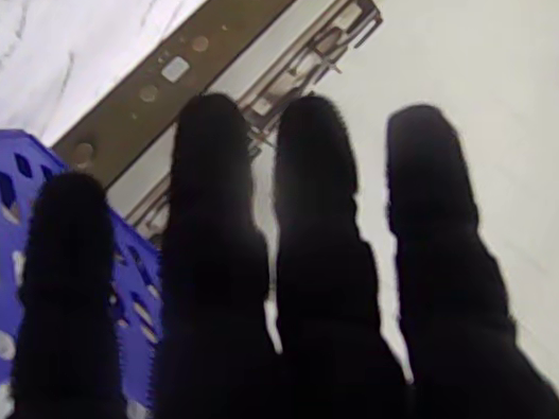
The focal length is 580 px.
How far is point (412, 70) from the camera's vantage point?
569mm

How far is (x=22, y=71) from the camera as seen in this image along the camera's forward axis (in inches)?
12.32

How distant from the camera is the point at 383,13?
22.58 inches

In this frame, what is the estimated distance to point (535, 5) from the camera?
582 mm

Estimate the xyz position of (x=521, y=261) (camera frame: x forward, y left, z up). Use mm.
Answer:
(544, -221, -46)

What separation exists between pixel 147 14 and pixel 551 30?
41.4 centimetres

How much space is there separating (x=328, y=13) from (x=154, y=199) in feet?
0.839

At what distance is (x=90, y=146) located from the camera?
507mm

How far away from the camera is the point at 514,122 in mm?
565

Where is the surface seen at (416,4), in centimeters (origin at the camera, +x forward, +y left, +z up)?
(57.7, -13.9, 20.9)

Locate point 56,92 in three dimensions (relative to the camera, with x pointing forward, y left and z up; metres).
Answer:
(0.373, 0.148, 0.078)

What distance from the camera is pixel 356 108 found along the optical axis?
22.14 inches

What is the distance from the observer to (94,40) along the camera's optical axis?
0.357m

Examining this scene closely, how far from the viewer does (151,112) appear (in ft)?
1.692
